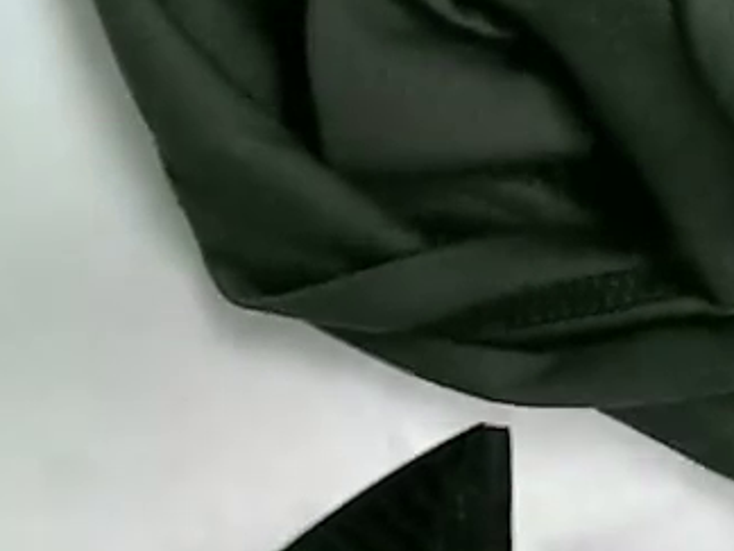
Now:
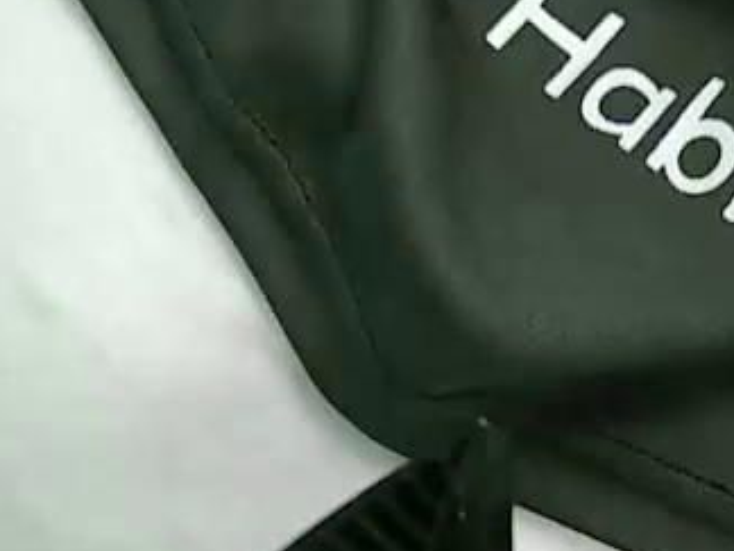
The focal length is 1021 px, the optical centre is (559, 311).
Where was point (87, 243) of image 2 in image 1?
out of view
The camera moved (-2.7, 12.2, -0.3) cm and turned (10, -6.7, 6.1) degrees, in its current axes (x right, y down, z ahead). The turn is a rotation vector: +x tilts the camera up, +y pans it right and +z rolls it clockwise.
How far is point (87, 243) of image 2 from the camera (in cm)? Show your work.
Match in image 1: out of view, so can't triangulate
Estimated depth: about 18.4 cm
